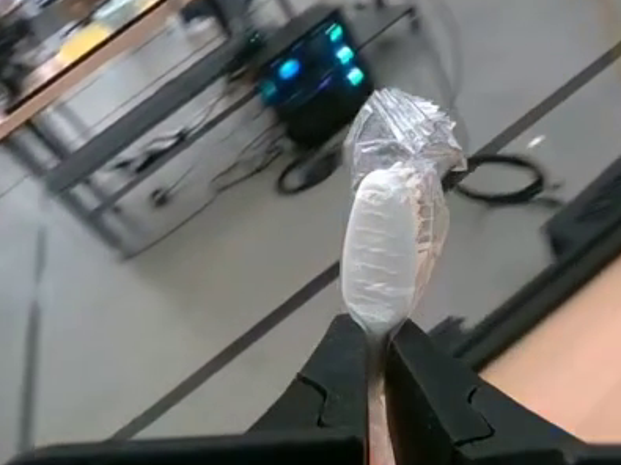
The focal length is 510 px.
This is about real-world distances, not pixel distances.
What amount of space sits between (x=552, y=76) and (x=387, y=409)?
7.304 ft

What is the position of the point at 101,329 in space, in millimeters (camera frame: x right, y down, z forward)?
(-921, 428, 2264)

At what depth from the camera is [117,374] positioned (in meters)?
1.973

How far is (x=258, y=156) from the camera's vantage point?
268.7cm

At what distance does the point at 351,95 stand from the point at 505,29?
2.614 ft

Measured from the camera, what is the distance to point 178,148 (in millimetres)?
2729

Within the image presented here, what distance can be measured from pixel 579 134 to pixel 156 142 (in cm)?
210.7

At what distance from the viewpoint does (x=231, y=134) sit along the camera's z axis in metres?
3.026

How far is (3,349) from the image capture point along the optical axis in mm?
2547

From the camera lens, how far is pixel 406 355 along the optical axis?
0.083 meters

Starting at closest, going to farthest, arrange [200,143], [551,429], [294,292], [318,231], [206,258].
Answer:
[551,429] → [294,292] → [318,231] → [206,258] → [200,143]

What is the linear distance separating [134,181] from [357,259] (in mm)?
2831

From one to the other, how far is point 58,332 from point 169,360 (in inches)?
33.45

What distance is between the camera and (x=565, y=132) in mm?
1771

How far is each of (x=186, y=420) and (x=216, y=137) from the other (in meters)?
1.882

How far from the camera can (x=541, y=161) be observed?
1.724 m

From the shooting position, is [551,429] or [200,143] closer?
[551,429]

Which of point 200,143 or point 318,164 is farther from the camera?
point 200,143

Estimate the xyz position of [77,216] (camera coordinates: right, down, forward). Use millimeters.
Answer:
(-1100, -77, 2446)

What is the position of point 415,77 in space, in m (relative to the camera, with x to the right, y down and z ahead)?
(0.519, -0.759, 2.498)

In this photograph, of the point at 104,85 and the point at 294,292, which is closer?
the point at 294,292

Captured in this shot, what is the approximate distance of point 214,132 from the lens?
314.5cm

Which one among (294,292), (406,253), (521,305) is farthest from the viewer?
(294,292)
